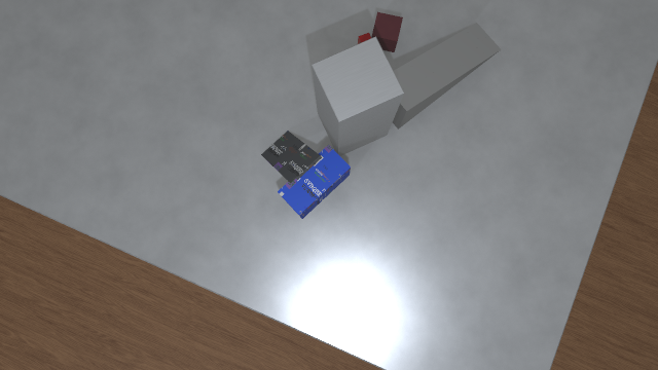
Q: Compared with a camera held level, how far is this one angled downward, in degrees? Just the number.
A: 81
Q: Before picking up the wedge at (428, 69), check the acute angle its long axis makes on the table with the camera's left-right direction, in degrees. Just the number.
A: 38
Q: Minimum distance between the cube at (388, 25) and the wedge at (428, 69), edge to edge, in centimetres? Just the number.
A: 3.7
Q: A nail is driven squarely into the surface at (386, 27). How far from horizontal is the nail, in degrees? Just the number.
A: 90
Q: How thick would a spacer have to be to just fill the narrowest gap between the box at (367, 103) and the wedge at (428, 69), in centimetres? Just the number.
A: 0.5
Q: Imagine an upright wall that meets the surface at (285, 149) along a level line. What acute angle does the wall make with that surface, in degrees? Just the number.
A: 47
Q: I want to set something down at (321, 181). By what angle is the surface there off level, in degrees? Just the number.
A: 0
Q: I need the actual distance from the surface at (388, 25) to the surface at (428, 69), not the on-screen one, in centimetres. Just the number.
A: 8.7
